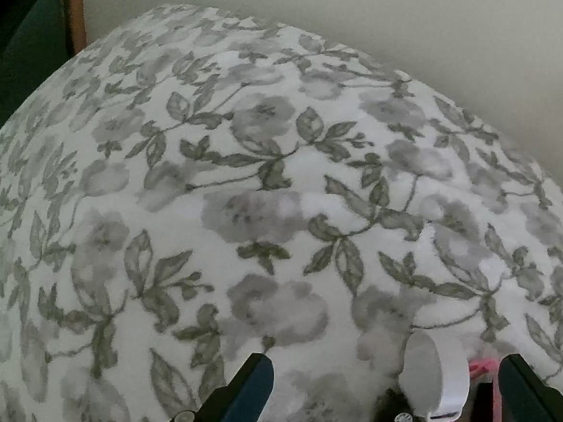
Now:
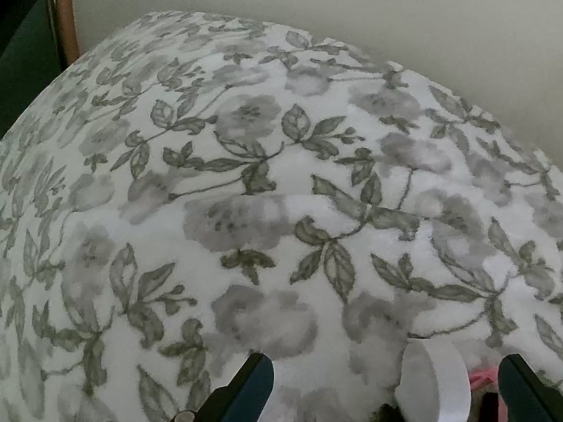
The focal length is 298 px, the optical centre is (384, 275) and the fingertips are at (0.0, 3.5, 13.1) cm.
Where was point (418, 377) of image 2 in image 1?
[421, 365]
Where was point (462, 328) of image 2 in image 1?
[459, 322]
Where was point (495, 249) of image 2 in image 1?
[491, 252]
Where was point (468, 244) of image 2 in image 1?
[467, 246]
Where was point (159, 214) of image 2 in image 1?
[176, 203]
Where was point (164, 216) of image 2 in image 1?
[181, 205]
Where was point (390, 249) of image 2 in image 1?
[396, 248]
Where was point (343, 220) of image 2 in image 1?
[355, 218]
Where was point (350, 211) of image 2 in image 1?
[362, 211]
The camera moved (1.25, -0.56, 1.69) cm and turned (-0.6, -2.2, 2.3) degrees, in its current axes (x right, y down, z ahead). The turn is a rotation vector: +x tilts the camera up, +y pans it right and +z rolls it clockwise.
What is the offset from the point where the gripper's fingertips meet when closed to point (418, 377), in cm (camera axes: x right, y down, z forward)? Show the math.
Match in image 1: (421, 365)
Lens distortion: small
Corrected for the turn = (421, 365) rotated by (0.6, 2.2, -2.3) degrees = (436, 360)
Disparity in x = 436 - 418 = 18 px
Pixels from centre = 436 - 384 = 52 px
Depth = (focal length * move right - pixels from centre * move ahead) / disparity = (298 * 1.25 - 52 * 1.69) / 18 = (372.5 - 87.88) / 18 = 284.62 / 18 = 15.8 cm
Right of the camera ~ 1.9 cm
Down from the camera ~ 5.7 cm
From the fingertips = (right, down, depth) - fingertips = (1.9, 5.7, 15.8) - (0.0, 3.5, 13.1) = (1.9, 2.2, 2.7) cm
Between the fingers? no
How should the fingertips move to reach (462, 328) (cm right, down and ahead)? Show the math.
Match in image 1: (459, 322)
Lens distortion: small
Corrected for the turn = (459, 322) rotated by (0.6, 2.2, -2.3) degrees = (473, 316)
Disparity in y = 316 - 328 = -12 px
Pixels from centre = 316 - 275 = 41 px
Depth = (focal length * move down - pixels from centre * move ahead) / disparity = (298 * (-0.56) - 41 * 1.69) / (-12) = (-166.88 - 69.29) / (-12) = -236.17 / (-12) = 19.7 cm
Right of the camera ~ 5.4 cm
Down from the camera ~ 3.6 cm
From the fingertips = (right, down, depth) - fingertips = (5.4, 3.6, 19.7) - (0.0, 3.5, 13.1) = (5.4, 0.1, 6.6) cm
Between the fingers? no
